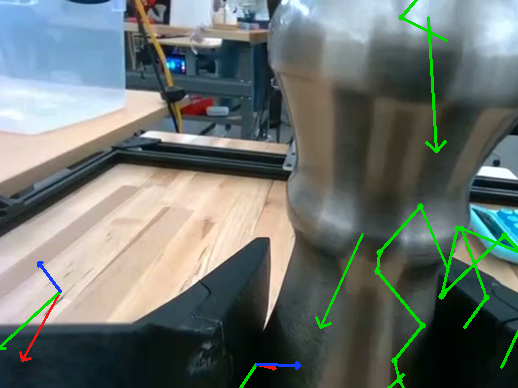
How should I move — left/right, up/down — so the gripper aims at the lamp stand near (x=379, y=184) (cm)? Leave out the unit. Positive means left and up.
-0.3, 3.5
